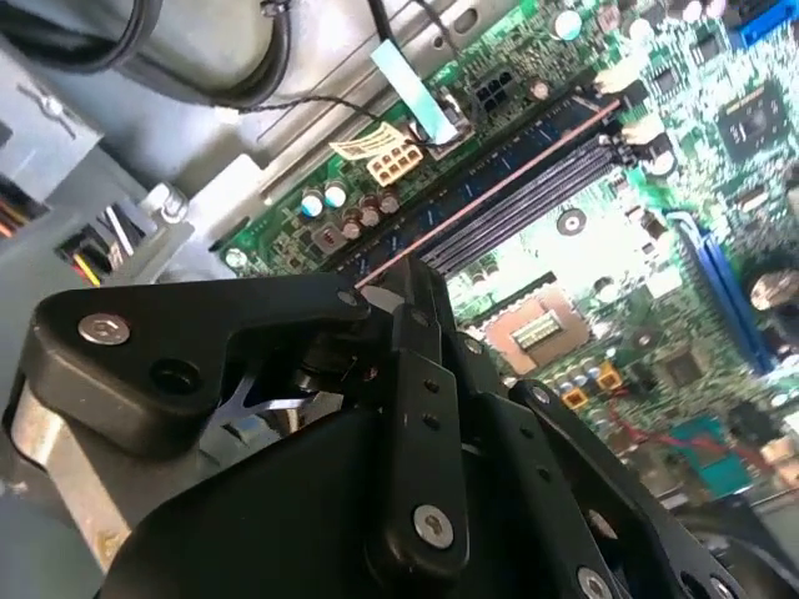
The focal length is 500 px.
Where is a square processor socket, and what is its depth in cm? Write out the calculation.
Pixel: (539, 330)
Opposite edges: (500, 353), (573, 309)
Apparent span = √((573 − 500)² + (353 − 309)²) = 85 px
Real span ≈ 3.8 cm
Distance = focal length × real span / apparent span = 500 × 3.8 / 85 = 22.4 cm
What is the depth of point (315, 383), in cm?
10.6
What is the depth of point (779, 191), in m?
0.194
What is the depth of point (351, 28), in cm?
17.5
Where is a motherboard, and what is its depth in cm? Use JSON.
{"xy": [606, 212], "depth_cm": 19.8}
